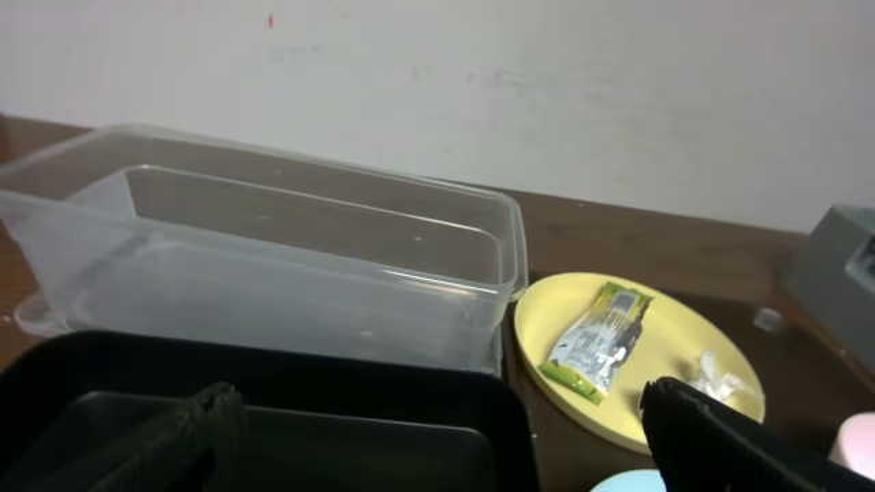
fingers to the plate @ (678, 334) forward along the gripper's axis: 236 mm
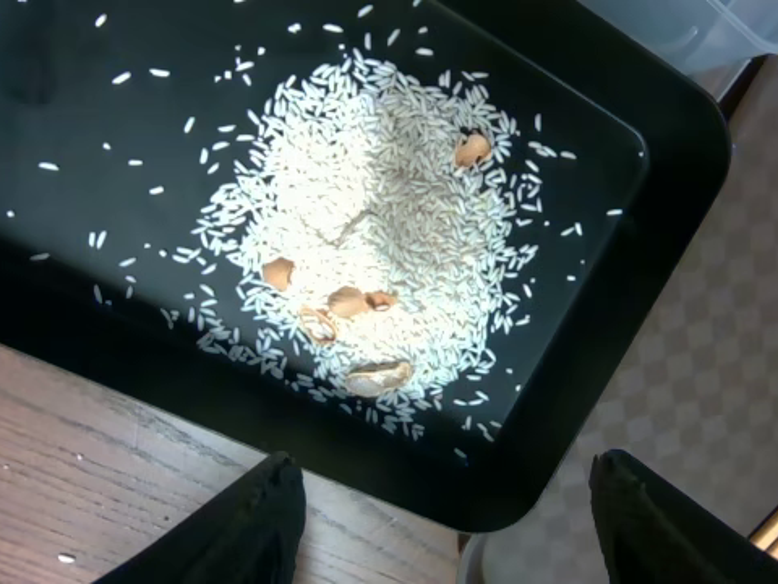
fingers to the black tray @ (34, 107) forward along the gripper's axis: 128 mm
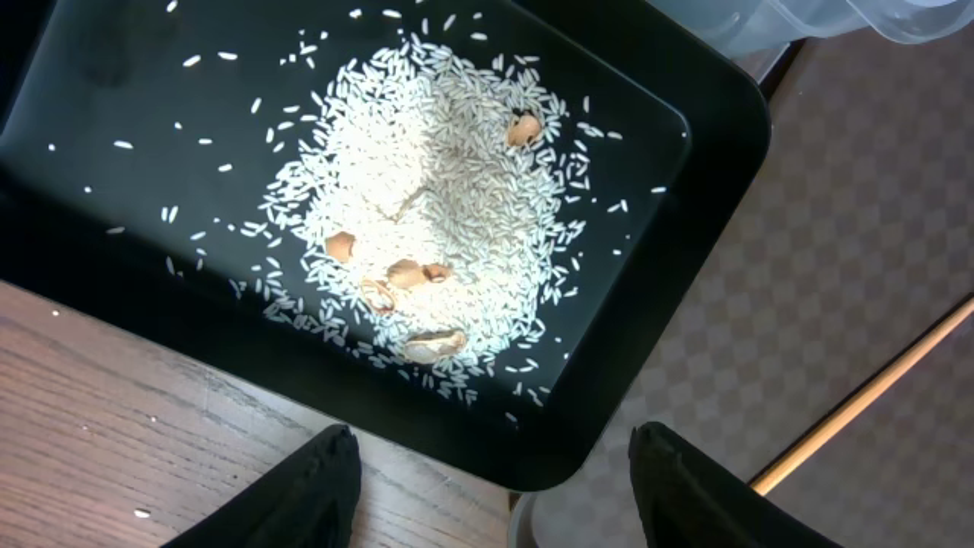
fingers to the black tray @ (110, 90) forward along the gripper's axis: 129 mm
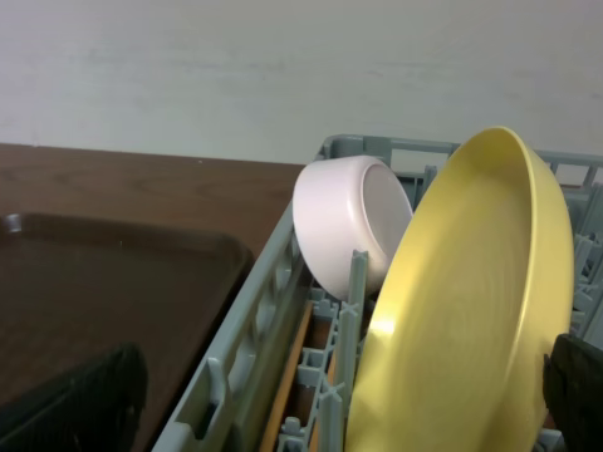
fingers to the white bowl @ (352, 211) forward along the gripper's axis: 186 mm
